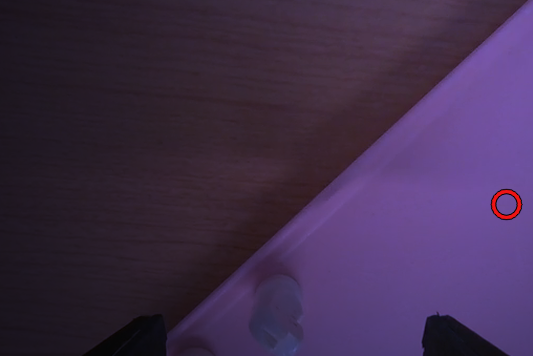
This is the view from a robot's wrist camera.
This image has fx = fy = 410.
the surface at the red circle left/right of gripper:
right
